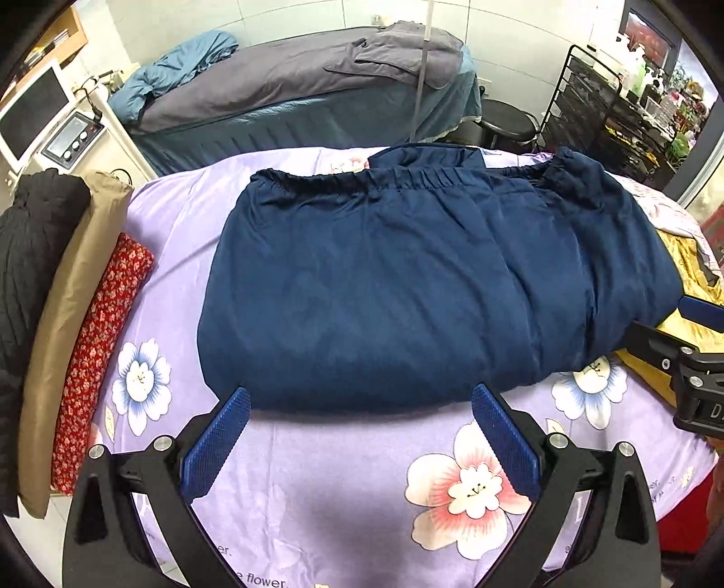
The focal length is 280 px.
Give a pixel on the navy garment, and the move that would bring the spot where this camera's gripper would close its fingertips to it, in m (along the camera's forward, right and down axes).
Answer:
[398, 290], offset (0.100, 0.035, -0.045)

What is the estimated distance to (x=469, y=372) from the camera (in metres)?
0.21

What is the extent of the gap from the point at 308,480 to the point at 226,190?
0.50 meters

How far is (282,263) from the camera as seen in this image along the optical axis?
258 millimetres

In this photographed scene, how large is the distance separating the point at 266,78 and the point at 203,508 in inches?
46.61

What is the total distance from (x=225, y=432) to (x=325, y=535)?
0.23 meters

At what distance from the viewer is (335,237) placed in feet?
0.88

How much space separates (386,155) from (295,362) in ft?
1.12

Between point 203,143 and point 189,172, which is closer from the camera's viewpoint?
point 189,172

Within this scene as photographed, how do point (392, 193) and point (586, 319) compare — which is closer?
point (586, 319)

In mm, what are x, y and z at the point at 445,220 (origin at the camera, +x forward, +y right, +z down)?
(260, 89, -83)

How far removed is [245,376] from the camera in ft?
0.74

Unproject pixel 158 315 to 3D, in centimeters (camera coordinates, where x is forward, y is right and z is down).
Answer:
(35.8, -31.3, 2.0)

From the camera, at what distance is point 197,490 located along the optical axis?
0.195ft

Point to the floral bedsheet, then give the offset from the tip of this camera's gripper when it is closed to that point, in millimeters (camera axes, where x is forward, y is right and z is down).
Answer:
(317, 489), offset (110, -41, 159)

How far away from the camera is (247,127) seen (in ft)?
3.00

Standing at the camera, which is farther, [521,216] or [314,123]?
[314,123]

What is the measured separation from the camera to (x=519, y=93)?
101.9 cm

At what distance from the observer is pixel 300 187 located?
0.983 feet
